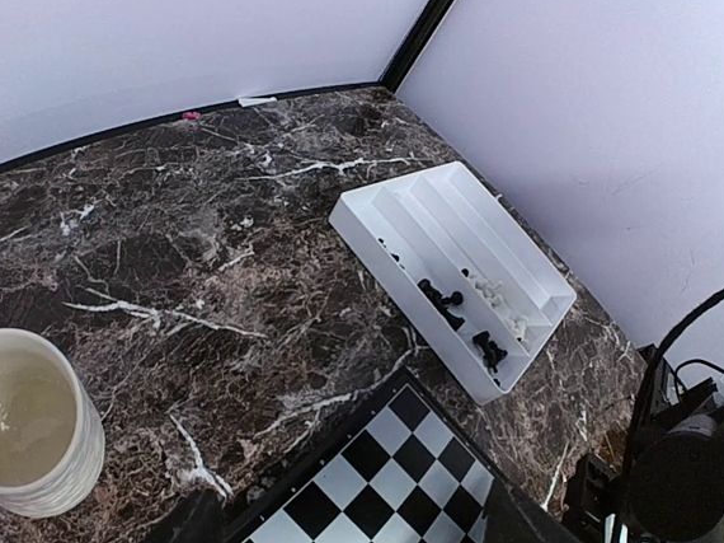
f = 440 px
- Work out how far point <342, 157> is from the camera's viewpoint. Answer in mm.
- I'd estimate 562 millimetres.
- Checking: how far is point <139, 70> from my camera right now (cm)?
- Approximately 40 centimetres.
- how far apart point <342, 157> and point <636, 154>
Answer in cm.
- About 48 centimetres.
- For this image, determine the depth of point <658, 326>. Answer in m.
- Approximately 0.67 metres.
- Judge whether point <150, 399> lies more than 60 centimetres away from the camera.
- No.
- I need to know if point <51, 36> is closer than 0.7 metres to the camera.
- Yes.
